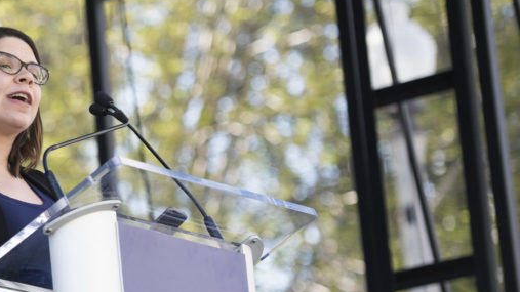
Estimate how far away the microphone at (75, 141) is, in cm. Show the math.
Opposite edges: (126, 123), (58, 198)
True span across the view ≈ 15.2 cm
Span in the image = √((126 − 58)² + (198 − 123)²) = 101 px
Focal length ≈ 2450 px
Depth = focal length × true span / span in the image = 2450 × 15.2 / 101 = 368.7 cm
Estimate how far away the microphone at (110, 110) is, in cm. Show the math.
Opposite edges: (92, 103), (221, 235)
True span across the view ≈ 28.1 cm
Span in the image = √((221 − 92)² + (235 − 103)²) = 185 px
Depth = focal length × true span / span in the image = 2450 × 28.1 / 185 = 372.1 cm
